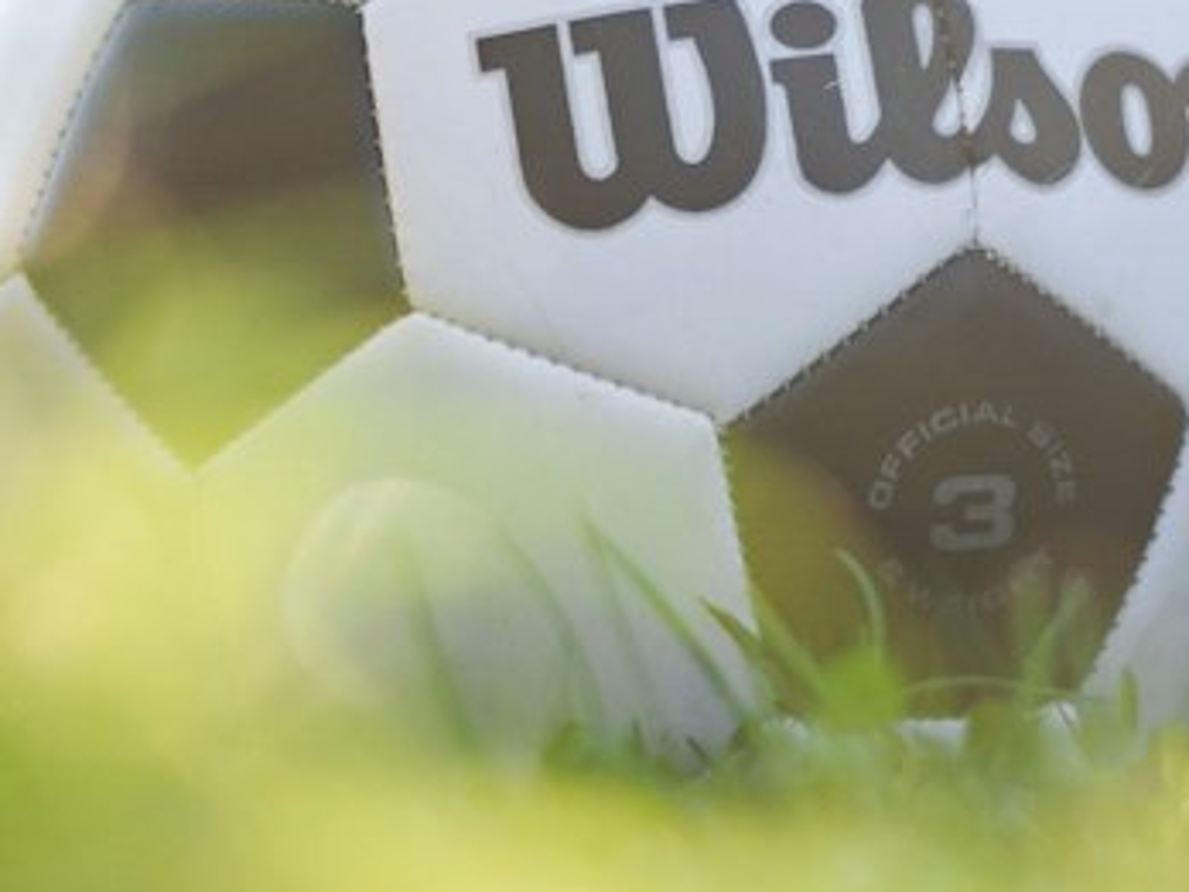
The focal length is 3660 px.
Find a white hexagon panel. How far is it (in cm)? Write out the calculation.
Location: (667, 117)
Edges: (377, 80), (965, 152)
Size in the image = √((965 - 377)² + (152 - 80)²) = 592 px
Physical size ≈ 7.4 cm
Depth = focal length × physical size / size in the image = 3660 × 7.4 / 592 = 45.8 cm
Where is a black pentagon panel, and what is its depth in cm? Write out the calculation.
Location: (216, 210)
Edges: (186, 456), (254, 5)
Size in the image = √((254 - 186)² + (456 - 5)²) = 456 px
Physical size ≈ 5.8 cm
Depth = focal length × physical size / size in the image = 3660 × 5.8 / 456 = 46.6 cm
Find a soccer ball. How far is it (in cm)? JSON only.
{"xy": [674, 182], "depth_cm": 44.9}
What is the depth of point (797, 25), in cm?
45.5
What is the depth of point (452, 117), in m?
0.455
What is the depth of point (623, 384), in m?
0.447
